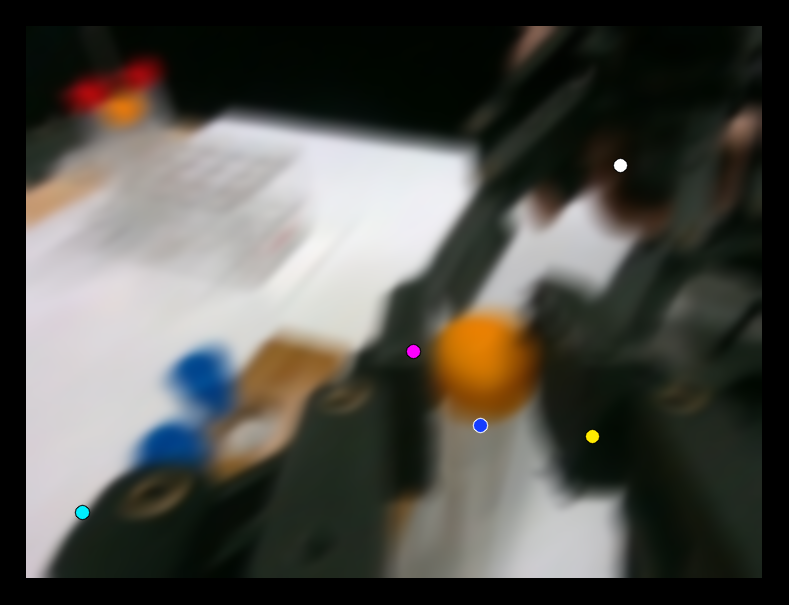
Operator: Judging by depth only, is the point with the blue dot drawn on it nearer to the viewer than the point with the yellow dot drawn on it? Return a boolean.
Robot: false
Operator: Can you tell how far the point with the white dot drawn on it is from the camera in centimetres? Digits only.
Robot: 20.1
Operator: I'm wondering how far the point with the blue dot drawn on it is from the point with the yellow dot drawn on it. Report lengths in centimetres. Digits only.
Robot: 3.4
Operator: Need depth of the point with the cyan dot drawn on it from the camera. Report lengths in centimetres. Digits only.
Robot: 25.4
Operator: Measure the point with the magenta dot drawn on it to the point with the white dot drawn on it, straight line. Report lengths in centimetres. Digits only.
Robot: 17.0
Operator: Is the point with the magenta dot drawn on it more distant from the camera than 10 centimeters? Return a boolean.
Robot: false
